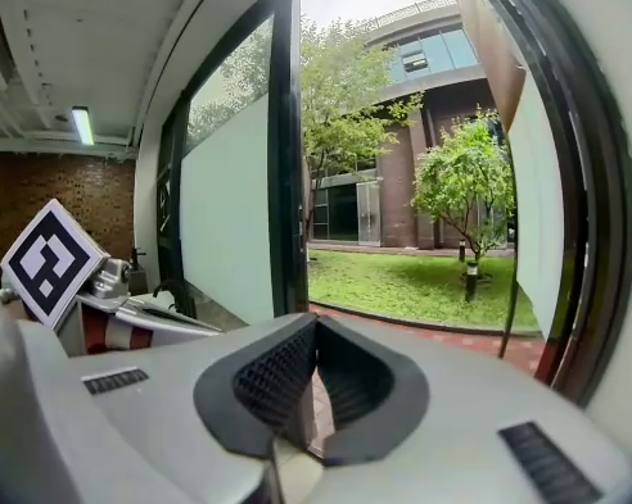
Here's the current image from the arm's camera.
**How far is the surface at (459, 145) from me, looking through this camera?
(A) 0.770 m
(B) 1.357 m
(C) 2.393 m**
C

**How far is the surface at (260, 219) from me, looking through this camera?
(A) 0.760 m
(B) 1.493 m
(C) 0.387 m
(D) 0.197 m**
A

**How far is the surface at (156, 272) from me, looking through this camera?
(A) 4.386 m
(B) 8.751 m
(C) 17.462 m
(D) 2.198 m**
D

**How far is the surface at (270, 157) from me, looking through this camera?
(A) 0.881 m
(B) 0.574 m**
B

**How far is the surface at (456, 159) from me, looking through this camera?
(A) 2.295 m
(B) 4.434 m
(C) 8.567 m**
A

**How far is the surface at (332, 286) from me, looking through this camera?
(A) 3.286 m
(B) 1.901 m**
A

